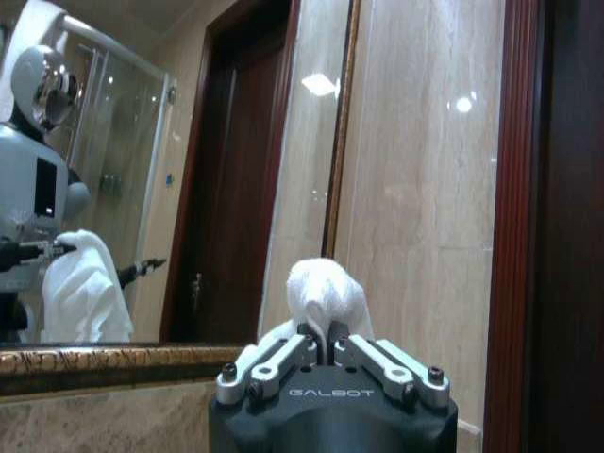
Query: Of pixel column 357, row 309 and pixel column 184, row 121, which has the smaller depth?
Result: Pixel column 357, row 309 sits closer.
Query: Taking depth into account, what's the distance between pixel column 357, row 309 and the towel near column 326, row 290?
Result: Around 2.6 cm.
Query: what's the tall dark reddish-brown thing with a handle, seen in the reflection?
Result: a wooden door
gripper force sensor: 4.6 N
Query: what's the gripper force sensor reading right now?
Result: the gripper force sensor reads 4.6 N.
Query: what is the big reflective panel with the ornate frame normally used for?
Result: it's normally used for looking at your own reflection.
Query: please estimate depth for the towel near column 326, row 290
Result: The depth is 19.5 cm.
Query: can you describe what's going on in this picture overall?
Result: a black and silver gripper is holding a white cloth in what looks like a bathroom with beige stone walls and dark wood trim. a big mirror on the left reflects a robot, a glass shower enclosure and a dark door.
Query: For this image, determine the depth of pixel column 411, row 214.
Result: 82.0 cm from the camera.
